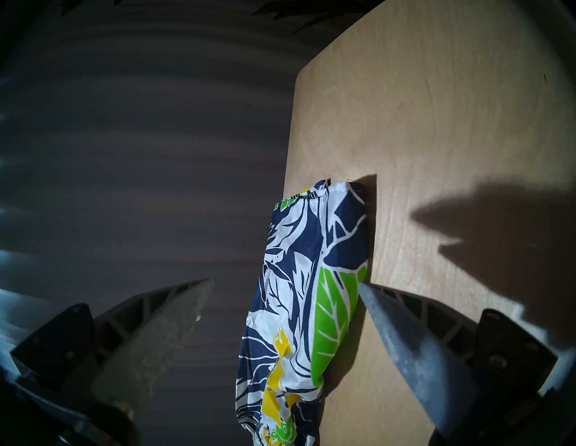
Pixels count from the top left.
the spot at [260, 179] depth from viewpoint ... 93.3 cm
closer to viewer the spot at [468, 253] vs the spot at [409, 318] ... the spot at [409, 318]
the spot at [265, 103] depth beyond the spot at [294, 379] ... 64.3 cm
distance camera to the spot at [120, 146] ... 74.5 cm
